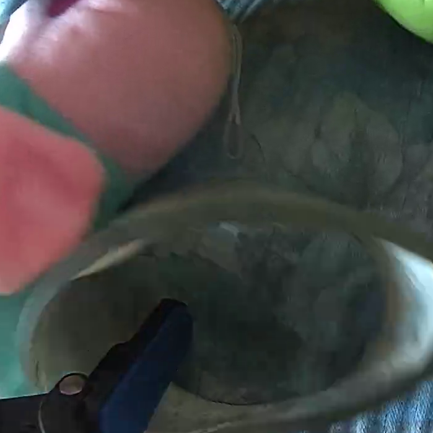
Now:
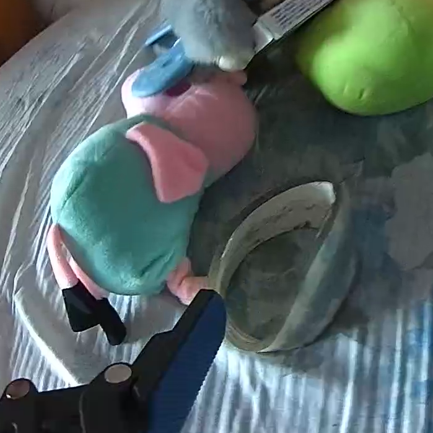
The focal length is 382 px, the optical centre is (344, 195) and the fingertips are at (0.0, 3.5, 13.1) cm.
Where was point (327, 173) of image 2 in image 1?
[365, 163]
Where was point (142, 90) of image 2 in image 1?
out of view
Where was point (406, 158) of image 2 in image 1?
out of view
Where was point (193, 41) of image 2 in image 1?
out of view
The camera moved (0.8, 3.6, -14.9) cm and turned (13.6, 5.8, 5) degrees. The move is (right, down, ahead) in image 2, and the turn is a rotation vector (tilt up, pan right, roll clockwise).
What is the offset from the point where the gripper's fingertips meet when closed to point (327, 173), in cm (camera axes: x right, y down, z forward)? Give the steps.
Same point in image 1: (365, 163)
Lens distortion: small
Corrected for the turn = (365, 163) rotated by (-13.6, -5.8, -5) degrees = (327, 254)
Shift in y = 254 - 173 = 81 px
Pixels from centre = 254 - 195 = 59 px
Depth = (focal length · move down - pixels from centre · move ahead) / shift = (382 · 3.6 - 59 · (-14.9)) / 81 = (1375.2 - (-879.1)) / 81 = 2254.3 / 81 = 27.8 cm
Right of the camera = (x - centre x) · depth / focal length = (327 - 344) · 27.8 / 382 = -1.2 cm
Down from the camera = (y - centre y) · depth / focal length = (173 - 195) · 27.8 / 382 = -1.6 cm
Offset = (right, down, depth) - fingertips = (-1.2, -1.6, 27.8) - (0.0, 3.5, 13.1) = (-1.2, -5.1, 14.7) cm
Between the fingers? no
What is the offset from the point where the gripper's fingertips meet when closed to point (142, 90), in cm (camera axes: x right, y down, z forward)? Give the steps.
Same point in image 1: out of view, so can't triangulate
Depth by eye ≈ 22.6 cm
Right of the camera ≈ -13.8 cm
Down from the camera ≈ -7.1 cm
Offset = (right, down, depth) - fingertips = (-13.8, -7.1, 22.6) - (0.0, 3.5, 13.1) = (-13.8, -10.6, 9.5) cm
Between the fingers? no
